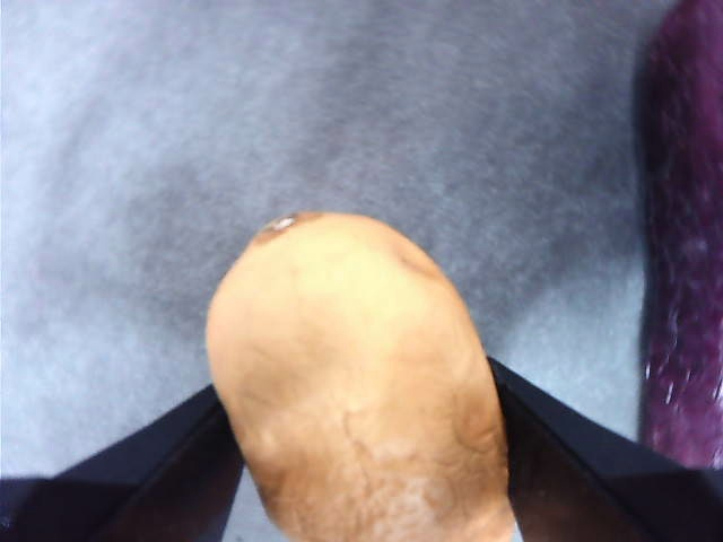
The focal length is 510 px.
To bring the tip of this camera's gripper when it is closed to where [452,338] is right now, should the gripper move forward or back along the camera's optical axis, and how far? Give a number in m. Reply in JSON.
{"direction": "back", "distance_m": 0.035}

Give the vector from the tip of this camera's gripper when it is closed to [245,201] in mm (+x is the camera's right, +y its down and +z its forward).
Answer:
(-33, -46, 6)

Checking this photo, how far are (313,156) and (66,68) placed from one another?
0.063 metres

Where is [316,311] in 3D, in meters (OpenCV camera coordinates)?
(-0.010, 0.007, 0.092)

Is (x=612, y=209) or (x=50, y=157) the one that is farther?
(x=612, y=209)

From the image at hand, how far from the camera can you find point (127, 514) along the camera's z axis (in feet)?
0.239

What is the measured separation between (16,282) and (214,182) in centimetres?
5.6

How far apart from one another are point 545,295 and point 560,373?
0.027 meters

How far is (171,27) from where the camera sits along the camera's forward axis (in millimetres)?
127

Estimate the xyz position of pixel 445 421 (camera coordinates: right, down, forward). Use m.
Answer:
(0.014, 0.028, 0.095)

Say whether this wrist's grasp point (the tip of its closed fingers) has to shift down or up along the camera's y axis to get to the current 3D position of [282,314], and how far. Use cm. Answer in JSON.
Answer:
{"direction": "up", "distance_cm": 1.9}

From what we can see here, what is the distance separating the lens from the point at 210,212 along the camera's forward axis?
13.7cm

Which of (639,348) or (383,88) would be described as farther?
(639,348)

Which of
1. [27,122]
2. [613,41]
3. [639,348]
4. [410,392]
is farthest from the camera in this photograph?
[639,348]

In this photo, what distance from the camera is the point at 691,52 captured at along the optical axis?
0.129 m

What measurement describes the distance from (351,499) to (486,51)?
11.9 cm

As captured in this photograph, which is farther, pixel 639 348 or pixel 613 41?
pixel 639 348

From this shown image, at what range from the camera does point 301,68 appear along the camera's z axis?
0.441 feet

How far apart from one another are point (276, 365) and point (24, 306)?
8.4cm

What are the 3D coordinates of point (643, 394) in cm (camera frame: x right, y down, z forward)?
(9.1, 4.1, 17.2)

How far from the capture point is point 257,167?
137mm

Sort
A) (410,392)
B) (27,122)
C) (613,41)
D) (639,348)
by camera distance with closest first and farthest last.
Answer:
(410,392) → (27,122) → (613,41) → (639,348)

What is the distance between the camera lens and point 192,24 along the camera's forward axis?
5.05 inches

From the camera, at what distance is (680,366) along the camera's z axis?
14.9 cm

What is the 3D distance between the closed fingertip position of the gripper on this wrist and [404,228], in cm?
4.3

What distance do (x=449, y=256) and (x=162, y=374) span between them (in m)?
0.088

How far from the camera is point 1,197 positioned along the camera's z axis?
0.419 ft
